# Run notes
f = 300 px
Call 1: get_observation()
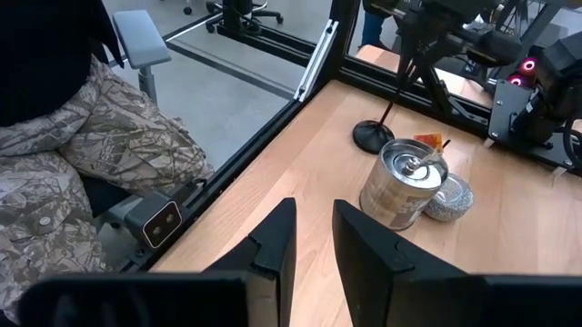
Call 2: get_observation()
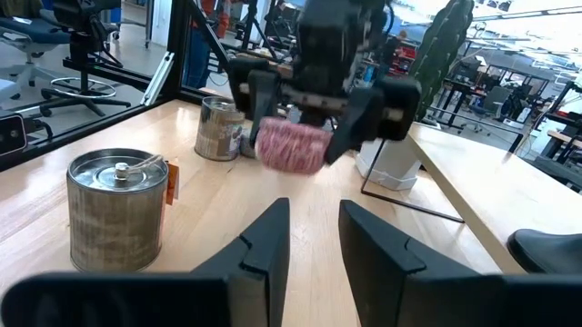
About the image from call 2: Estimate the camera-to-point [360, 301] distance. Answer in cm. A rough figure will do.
8
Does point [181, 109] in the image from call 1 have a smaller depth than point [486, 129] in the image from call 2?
yes
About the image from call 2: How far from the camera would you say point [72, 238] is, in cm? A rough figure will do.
25
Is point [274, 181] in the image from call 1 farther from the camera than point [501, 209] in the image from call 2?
yes
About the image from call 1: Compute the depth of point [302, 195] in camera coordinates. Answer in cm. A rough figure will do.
39
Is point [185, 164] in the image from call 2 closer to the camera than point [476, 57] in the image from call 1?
no
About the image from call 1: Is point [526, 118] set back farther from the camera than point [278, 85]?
no
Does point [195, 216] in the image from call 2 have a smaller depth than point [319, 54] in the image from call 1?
yes
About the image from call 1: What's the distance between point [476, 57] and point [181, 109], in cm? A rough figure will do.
168
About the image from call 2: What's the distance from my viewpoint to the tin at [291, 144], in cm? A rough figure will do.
23
